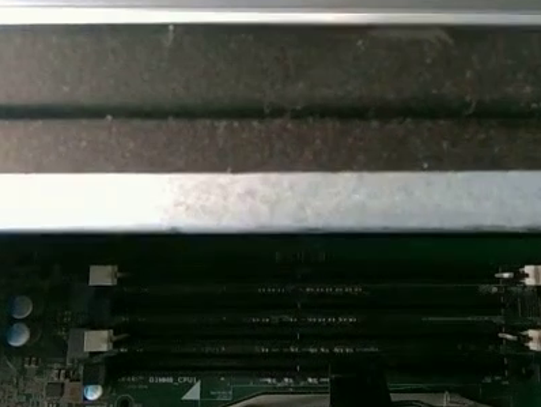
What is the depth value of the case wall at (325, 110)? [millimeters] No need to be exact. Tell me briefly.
The case wall at (325, 110) sits about 46 millimetres away.
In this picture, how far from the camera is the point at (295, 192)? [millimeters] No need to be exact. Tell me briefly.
47 millimetres.
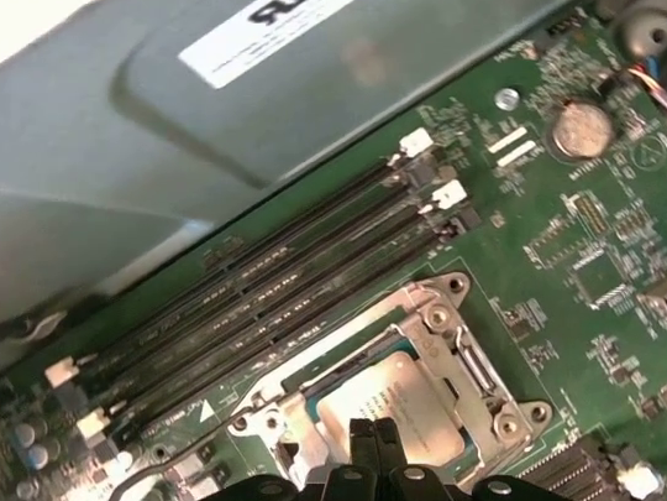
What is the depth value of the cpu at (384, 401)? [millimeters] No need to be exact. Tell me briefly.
The cpu at (384, 401) sits about 170 millimetres away.
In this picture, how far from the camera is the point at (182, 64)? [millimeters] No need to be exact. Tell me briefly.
68 millimetres.
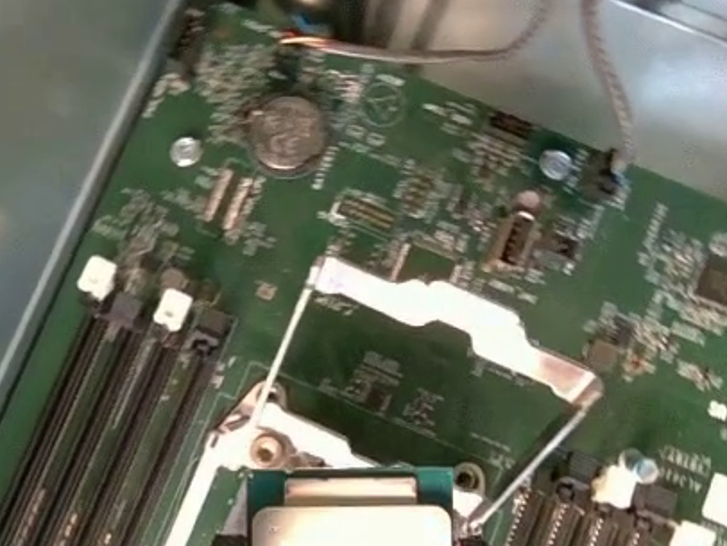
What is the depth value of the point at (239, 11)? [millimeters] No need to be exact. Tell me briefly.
The point at (239, 11) sits about 195 millimetres away.
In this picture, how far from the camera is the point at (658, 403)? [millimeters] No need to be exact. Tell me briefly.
193 millimetres.
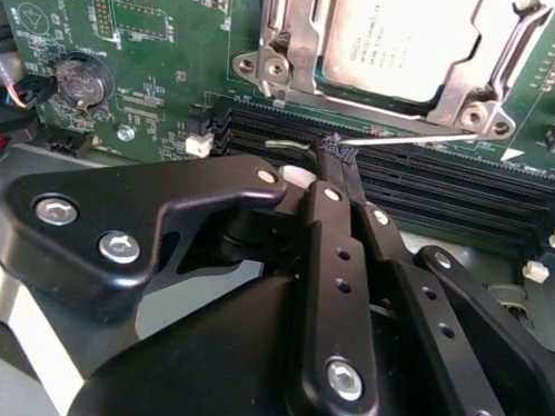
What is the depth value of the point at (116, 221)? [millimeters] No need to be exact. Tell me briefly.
The point at (116, 221) sits about 78 millimetres away.
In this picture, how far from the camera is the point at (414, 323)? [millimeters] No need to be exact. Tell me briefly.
84 millimetres.
